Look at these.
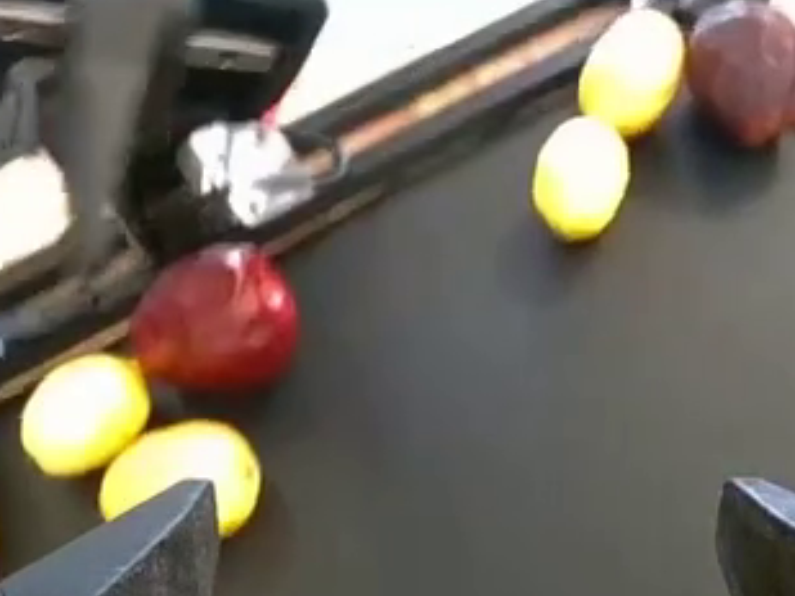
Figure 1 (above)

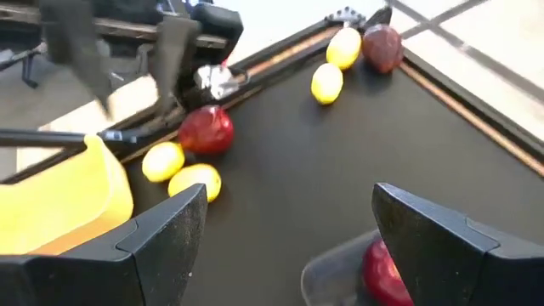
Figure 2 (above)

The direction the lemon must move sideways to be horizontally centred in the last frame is right.
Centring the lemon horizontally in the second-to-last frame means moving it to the right.
